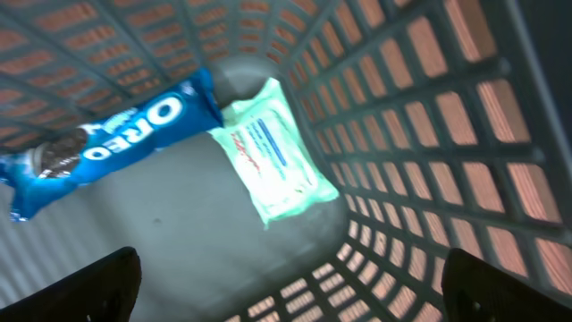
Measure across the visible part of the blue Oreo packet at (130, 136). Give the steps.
Actual span ≈ 17.9 cm
Edges: (14, 188), (214, 100)
Span in the image = √((214 - 14)² + (188 - 100)²) = 219 px
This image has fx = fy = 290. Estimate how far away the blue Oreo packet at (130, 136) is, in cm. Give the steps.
Distance = focal length · actual span / span in the image = 290 · 17.9 / 219 = 23.7 cm
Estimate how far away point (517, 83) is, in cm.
9.7
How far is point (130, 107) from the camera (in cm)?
26.1
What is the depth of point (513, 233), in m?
0.127
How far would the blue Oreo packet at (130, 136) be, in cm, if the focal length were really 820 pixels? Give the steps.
Distance = focal length · actual span / span in the image = 820 · 17.9 / 219 = 67.0 cm
